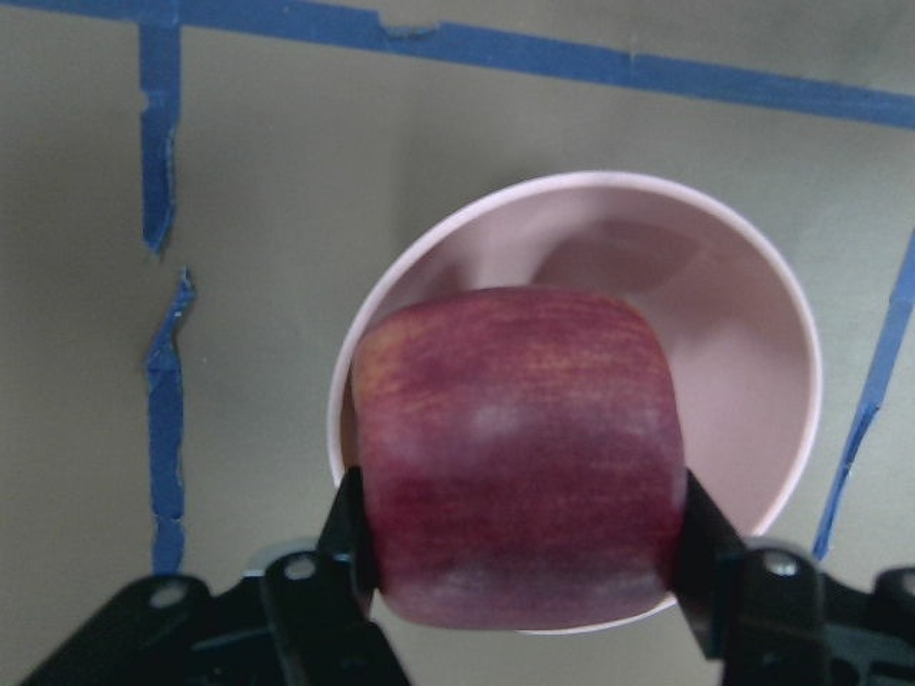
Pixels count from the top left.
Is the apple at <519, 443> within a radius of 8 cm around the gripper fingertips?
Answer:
Yes.
